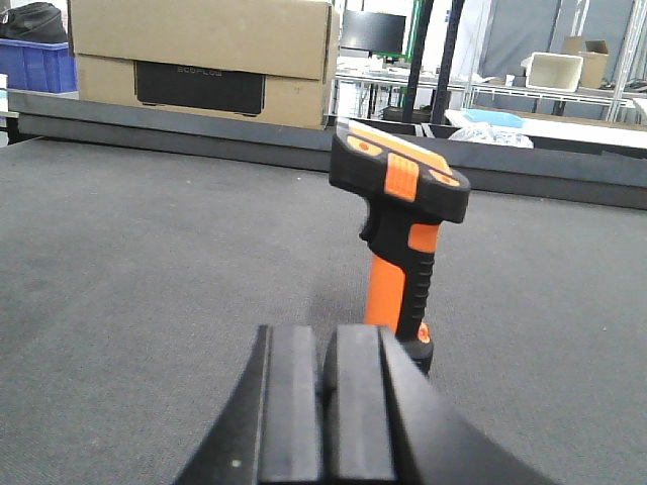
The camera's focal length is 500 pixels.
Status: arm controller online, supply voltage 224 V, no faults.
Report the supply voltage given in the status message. 224 V
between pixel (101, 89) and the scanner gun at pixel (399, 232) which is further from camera For pixel (101, 89) versus the scanner gun at pixel (399, 232), the deeper object is pixel (101, 89).
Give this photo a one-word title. Workspace
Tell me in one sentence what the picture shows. An orange and black handheld device stands on a dark grey surface in front of the gripper, with a cardboard box, shelves and a monitor in the background.
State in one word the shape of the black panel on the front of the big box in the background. Rectangular
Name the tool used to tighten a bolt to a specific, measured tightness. A torque wrench
